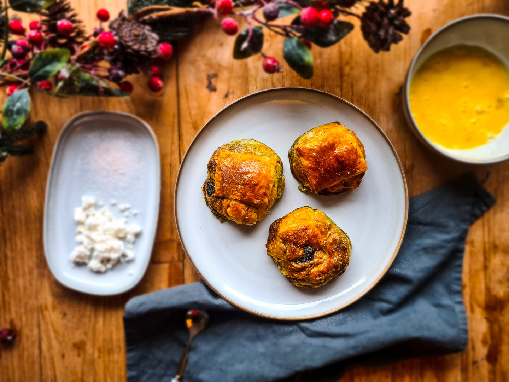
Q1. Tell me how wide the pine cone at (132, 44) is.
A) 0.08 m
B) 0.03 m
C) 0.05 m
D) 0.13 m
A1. C

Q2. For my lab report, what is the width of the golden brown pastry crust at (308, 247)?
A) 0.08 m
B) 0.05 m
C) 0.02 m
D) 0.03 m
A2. A

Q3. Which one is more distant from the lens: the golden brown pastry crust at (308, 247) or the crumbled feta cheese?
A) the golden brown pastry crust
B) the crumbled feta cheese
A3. B

